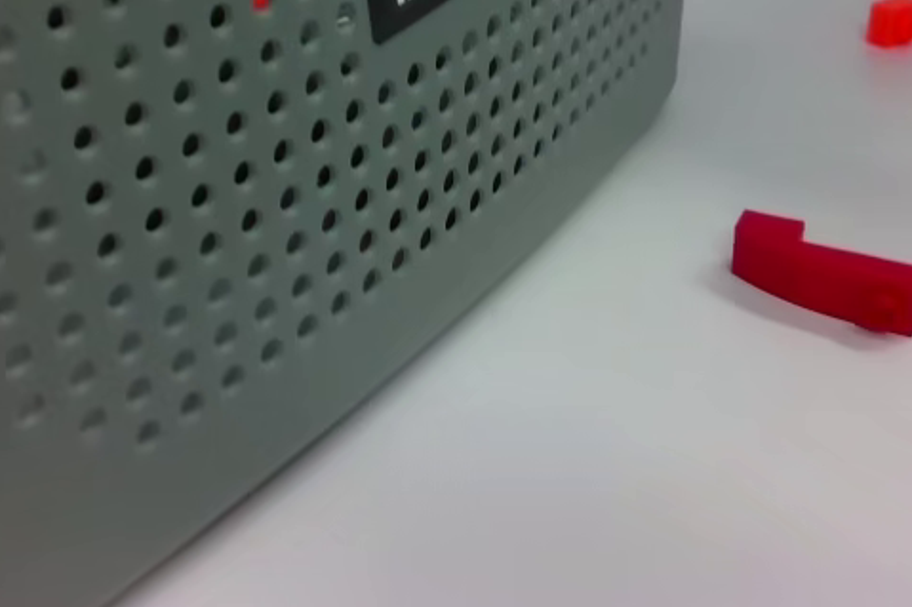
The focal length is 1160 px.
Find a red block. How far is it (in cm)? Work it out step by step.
Position in the image: (872, 293)
Endpoints: (813, 311), (837, 249)
Apparent size = √((837 - 813)² + (311 - 249)²) = 66 px
Physical size ≈ 1.7 cm
Distance = focal length × physical size / apparent size = 1160 × 1.7 / 66 = 29.9 cm
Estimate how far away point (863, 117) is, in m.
0.391
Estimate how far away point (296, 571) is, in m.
0.237
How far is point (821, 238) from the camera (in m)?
0.329
